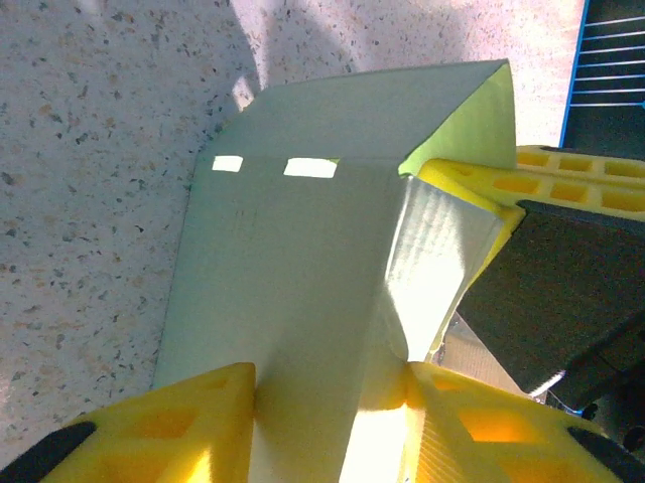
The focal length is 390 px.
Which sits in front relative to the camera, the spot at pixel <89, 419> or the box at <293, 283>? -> The spot at pixel <89, 419>.
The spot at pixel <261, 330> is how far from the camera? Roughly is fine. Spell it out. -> One hundred one millimetres.
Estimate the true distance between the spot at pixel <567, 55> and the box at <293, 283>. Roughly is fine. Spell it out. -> Five hundred eighty-two millimetres.
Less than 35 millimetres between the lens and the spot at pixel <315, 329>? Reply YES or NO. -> NO.
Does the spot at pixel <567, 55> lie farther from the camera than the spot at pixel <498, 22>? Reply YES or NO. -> YES.
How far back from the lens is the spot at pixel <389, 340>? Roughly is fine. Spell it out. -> Eighty-two millimetres.
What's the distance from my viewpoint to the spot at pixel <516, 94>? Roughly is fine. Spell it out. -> Three hundred eighty-nine millimetres.
